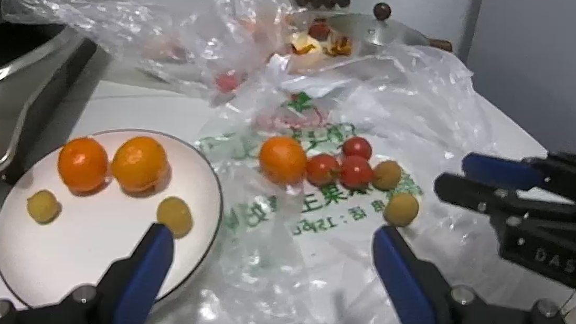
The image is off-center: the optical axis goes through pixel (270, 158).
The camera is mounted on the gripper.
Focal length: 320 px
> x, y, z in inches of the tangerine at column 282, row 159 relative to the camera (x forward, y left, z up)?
9.8, -0.4, -0.4
